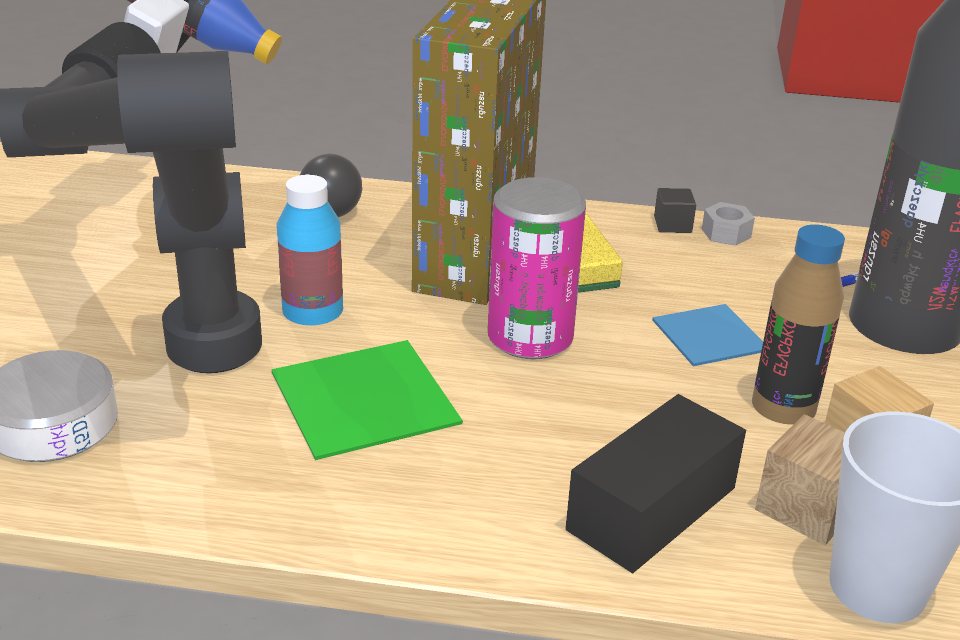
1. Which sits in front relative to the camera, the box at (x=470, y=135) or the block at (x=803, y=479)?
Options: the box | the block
the block
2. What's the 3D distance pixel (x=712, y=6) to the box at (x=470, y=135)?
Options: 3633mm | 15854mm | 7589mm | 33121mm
3633mm
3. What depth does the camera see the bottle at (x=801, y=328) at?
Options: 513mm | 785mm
785mm
